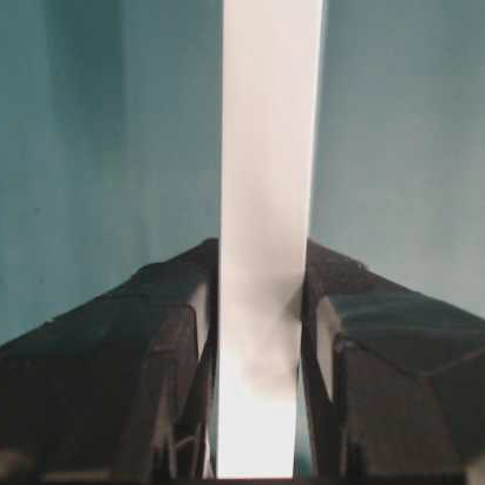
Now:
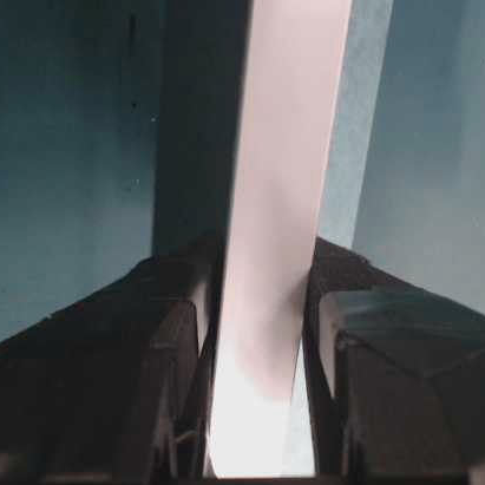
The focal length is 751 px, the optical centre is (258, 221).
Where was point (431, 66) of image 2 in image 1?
out of view
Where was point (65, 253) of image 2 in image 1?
[170, 85]
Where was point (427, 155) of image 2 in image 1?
[359, 17]
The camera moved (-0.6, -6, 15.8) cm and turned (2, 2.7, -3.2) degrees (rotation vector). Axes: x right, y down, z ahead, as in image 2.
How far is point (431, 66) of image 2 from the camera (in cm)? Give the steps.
In image 1: out of view, so can't triangulate
Depth by eye ~ 16.7 cm
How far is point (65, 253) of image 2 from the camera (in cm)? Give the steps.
In image 1: (170, 85)
Lens distortion: small
Corrected for the turn = (170, 85) rotated by (-2, -2.7, 3.2) degrees = (142, 105)
Shift in y = 105 - 253 = -148 px
Pixels from centre = 105 - 221 = -116 px
Depth = (focal length * move down - pixels from centre * move ahead) / shift = (751 * (-6) - (-116) * 15.8) / (-148) = (-4506 - (-1832.8)) / (-148) = -2673.2 / (-148) = 18.1 cm
